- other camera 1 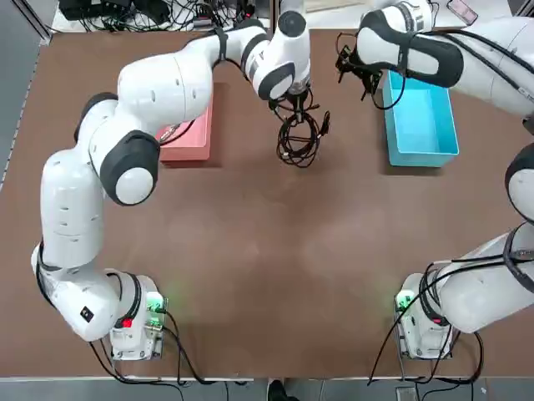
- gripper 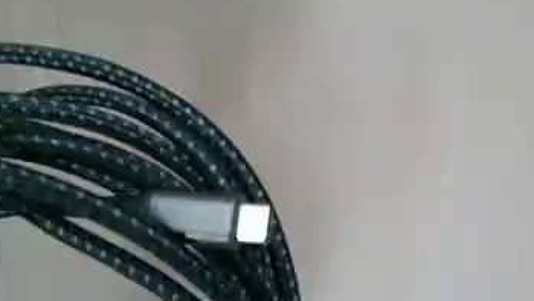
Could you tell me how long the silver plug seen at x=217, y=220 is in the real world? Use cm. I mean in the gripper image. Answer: around 2.6 centimeters
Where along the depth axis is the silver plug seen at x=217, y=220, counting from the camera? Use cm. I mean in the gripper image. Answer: around 13.3 centimeters
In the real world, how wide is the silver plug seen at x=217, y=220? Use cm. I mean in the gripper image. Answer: around 1.1 centimeters
